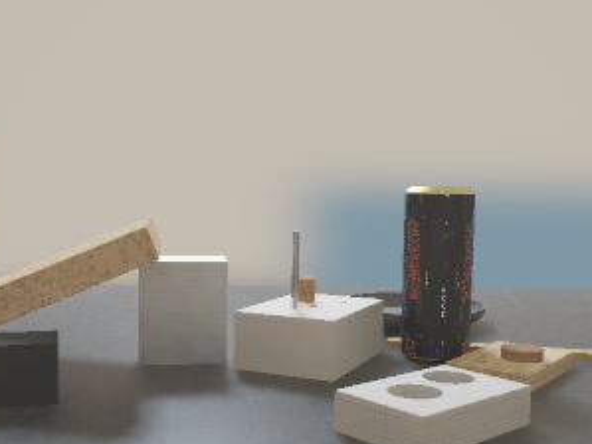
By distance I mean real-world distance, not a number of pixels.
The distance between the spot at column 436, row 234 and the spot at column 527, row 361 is 4.4 inches.
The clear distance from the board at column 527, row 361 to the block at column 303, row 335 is 2.7 inches.
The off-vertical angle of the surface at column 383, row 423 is 0°.
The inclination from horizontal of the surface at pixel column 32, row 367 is 90°.
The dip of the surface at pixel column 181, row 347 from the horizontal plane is 90°.
